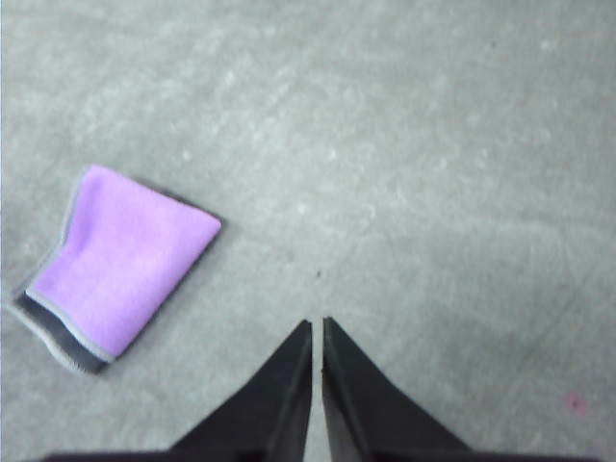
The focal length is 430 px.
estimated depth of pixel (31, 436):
28.2 centimeters
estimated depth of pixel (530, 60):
34.4 centimeters
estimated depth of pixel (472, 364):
24.2 centimeters
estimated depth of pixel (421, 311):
26.4 centimeters
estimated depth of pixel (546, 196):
28.3 centimeters
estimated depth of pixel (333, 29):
42.3 centimeters
